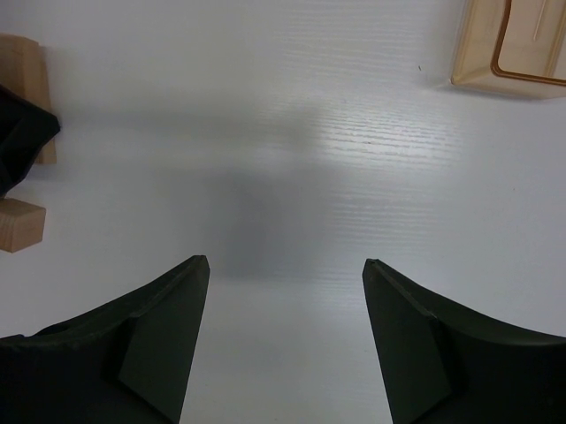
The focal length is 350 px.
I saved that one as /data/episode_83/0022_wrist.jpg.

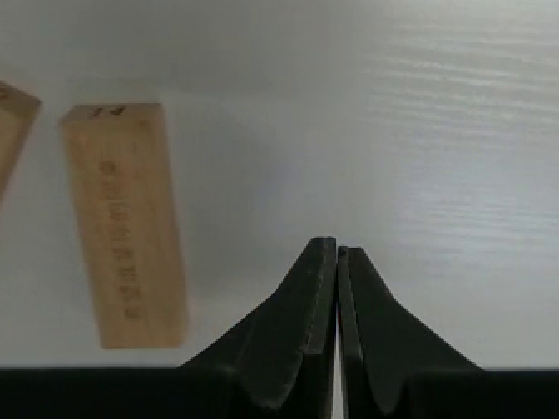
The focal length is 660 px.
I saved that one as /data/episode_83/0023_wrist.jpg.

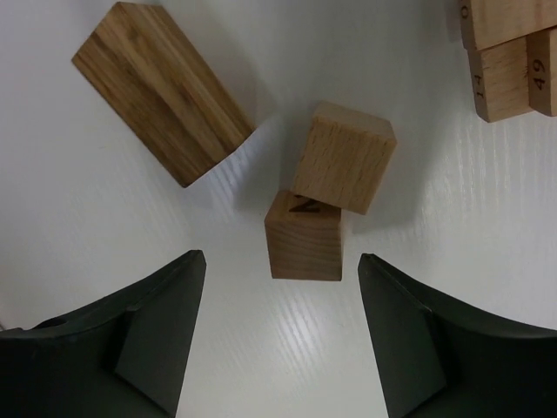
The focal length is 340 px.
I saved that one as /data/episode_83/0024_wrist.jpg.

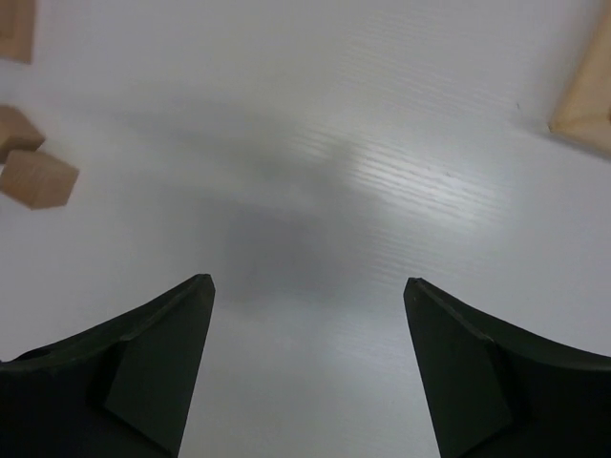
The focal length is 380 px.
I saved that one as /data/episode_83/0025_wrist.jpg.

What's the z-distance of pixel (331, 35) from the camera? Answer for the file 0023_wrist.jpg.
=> Somewhere near 6.9 in.
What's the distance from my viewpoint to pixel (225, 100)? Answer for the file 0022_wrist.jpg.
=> It's about 10.1 in away.
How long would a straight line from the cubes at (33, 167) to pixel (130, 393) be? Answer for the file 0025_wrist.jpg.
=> Around 8.9 in.
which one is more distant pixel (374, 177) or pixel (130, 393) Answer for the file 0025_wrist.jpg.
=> That would be pixel (374, 177).
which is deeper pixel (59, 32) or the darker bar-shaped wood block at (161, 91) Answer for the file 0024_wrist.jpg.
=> I'd go with pixel (59, 32).
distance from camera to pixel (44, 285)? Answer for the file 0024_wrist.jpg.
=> Somewhere near 8.6 in.
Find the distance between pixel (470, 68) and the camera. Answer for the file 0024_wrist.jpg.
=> 4.8 in.
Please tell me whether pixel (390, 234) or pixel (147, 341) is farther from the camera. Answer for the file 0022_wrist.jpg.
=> Pixel (390, 234) sits farther back.
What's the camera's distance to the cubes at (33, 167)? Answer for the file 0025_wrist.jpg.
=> The cubes at (33, 167) sits about 9.5 in away.
